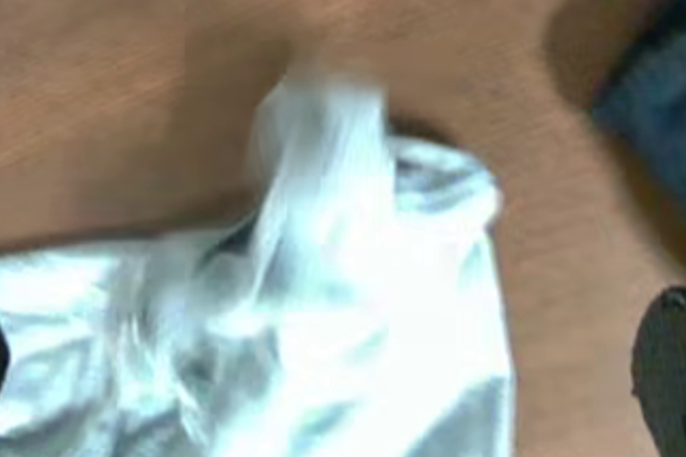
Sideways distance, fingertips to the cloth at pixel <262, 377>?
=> Left 0.017 meters.
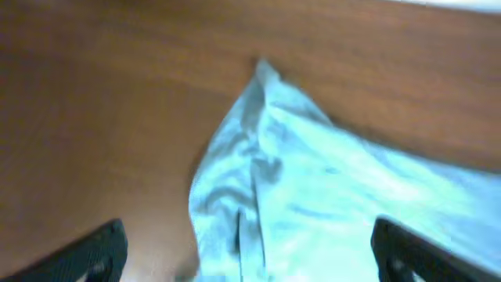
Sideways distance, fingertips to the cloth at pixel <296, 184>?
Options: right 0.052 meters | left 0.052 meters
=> right 0.052 meters
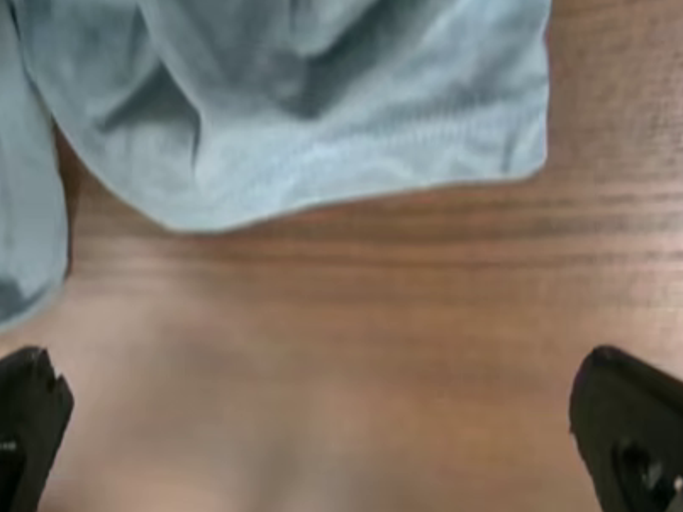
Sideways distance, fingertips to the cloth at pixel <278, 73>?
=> Left 0.009 meters.
